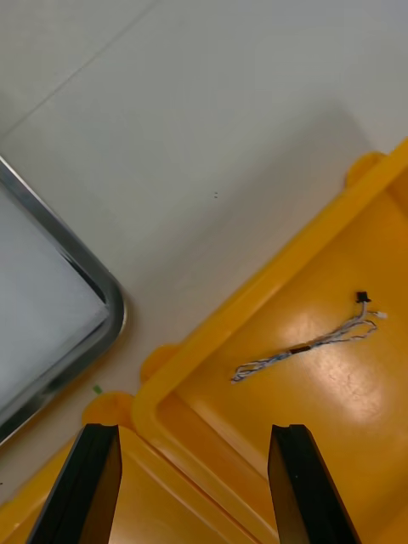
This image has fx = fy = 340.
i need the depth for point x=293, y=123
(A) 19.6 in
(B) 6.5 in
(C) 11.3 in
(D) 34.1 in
(C) 11.3 in
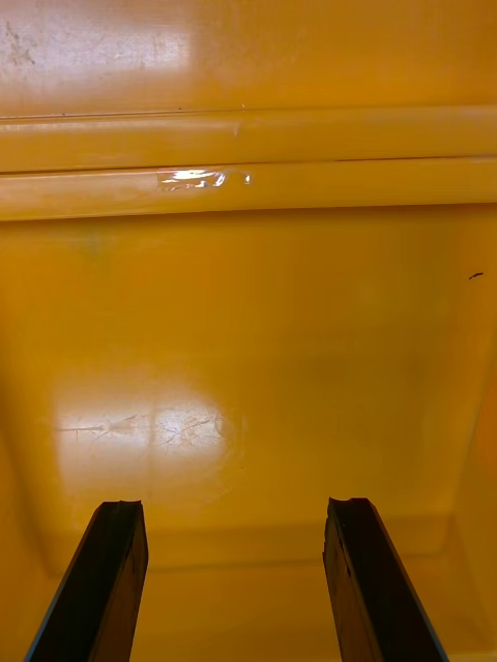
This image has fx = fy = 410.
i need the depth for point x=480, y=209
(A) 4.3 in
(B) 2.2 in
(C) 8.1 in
(C) 8.1 in
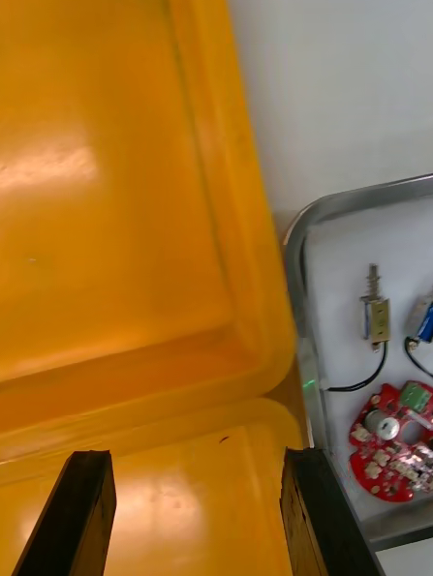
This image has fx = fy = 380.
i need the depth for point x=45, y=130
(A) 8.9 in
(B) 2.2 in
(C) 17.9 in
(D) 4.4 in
(A) 8.9 in
